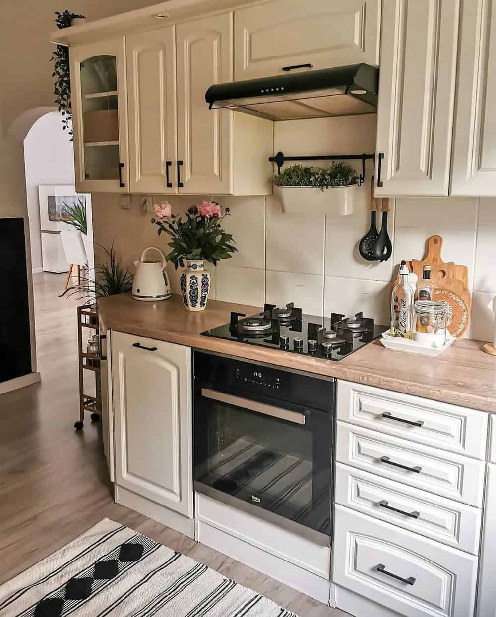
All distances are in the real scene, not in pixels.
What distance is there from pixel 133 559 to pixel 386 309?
145 centimetres

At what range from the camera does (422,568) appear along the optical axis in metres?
1.84

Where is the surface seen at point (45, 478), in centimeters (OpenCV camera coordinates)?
(-104, 88, 301)

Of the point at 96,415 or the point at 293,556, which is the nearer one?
the point at 293,556

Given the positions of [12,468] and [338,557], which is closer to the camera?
[338,557]

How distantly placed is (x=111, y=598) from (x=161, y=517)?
0.49m

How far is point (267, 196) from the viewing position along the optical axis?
8.86 ft

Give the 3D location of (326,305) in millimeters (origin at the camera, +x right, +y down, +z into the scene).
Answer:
(345, -13, 2580)

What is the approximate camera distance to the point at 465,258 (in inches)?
86.2

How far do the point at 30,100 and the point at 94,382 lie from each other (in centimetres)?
204

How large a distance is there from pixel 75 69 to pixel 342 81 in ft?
5.34

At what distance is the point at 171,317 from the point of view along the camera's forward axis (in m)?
2.59

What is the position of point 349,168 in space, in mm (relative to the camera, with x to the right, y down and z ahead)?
(411, -564, 2355)

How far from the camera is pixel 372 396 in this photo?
6.11ft

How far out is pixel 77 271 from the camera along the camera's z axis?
332 inches

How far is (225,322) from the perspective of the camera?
8.23 ft

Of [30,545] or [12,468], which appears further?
[12,468]

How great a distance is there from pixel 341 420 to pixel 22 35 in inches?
133

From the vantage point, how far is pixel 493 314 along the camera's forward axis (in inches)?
84.7

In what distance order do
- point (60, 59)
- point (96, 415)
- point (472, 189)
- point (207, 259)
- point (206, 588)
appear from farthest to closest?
point (96, 415), point (60, 59), point (207, 259), point (206, 588), point (472, 189)

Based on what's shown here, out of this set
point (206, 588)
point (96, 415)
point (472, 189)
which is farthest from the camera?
point (96, 415)

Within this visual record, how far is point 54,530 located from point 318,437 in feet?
4.41

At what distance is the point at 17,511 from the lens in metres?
2.72
